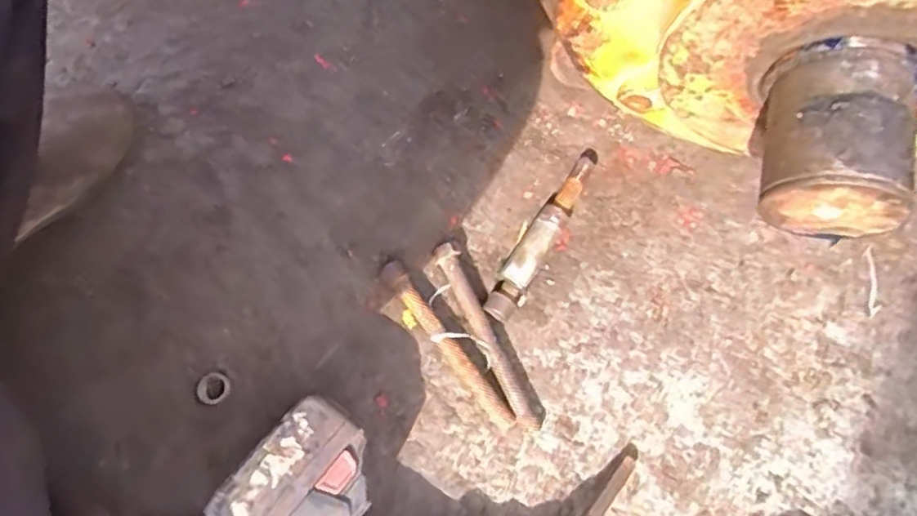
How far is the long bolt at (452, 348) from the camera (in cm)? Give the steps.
Opposite edges: (384, 264), (506, 427)
Actual size: about 16.8 cm
Size in pixels = sqrt((506 - 384)^2 + (427 - 264)^2) = 204 px
Focal length: about 650 px
Depth = focal length * actual size / size in pixels = 650 * 16.8 / 204 = 53.5 cm
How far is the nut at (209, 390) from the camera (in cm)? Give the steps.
Opposite edges: (195, 388), (231, 388)
Actual size: about 2.9 cm
Size in pixels = 231 - 195 = 36 px
Depth = focal length * actual size / size in pixels = 650 * 2.9 / 36 = 52.4 cm
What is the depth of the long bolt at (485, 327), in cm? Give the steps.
Opposite edges: (440, 244), (537, 429)
Actual size: about 17.3 cm
Size in pixels = sqrt((537 - 440)^2 + (429 - 244)^2) = 209 px
Depth = focal length * actual size / size in pixels = 650 * 17.3 / 209 = 53.8 cm
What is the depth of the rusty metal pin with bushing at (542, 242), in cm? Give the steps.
Opposite edges: (588, 148), (493, 317)
Actual size: about 16.8 cm
Size in pixels = sqrt((588 - 493)^2 + (317 - 148)^2) = 194 px
Depth = focal length * actual size / size in pixels = 650 * 16.8 / 194 = 56.3 cm
